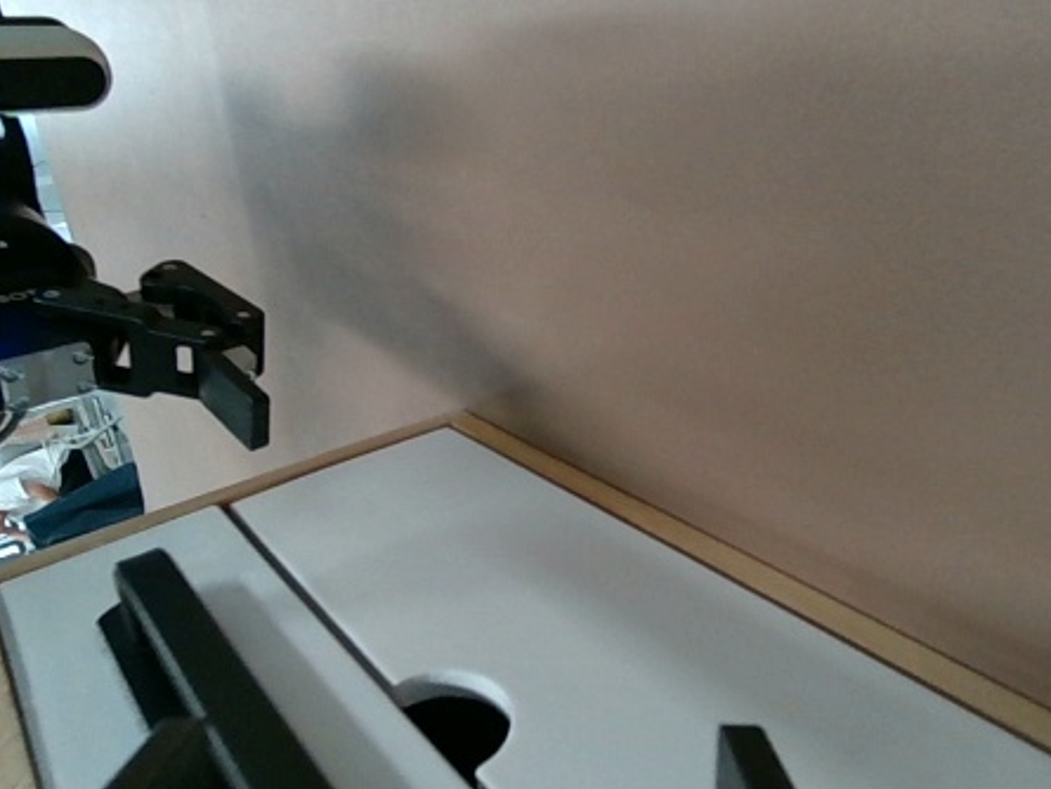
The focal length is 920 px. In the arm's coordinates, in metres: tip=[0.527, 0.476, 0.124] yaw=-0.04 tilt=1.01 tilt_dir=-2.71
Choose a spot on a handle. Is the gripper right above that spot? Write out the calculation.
Handle: at (253, 754)
Where the gripper would land: (470, 747)
Gap right in the picture ≈ -0.027 m
Gap up in the picture ≈ -0.006 m
Picture right, in the arm's axes = (cos(yaw), sin(yaw)) = (cos(-0.04), sin(-0.04)) = (0.999, -0.040)
Picture up, in the arm's axes = (-sin(yaw), cos(yaw)) = (0.040, 0.999)
Move = gap right * picture right + gap up * picture up = -0.027 * (0.999, -0.040) + (-0.006) * (0.040, 0.999) = (-0.027, -0.005) m
New position = tip + move = (0.527, 0.476) + (-0.027, -0.005) = (0.500, 0.471) m
Distance to move = sqrt((-0.027)^2 + (-0.005)^2) = 0.027 m
Lined up (within 0.02 m)? 0.027 >= 0.02, so no
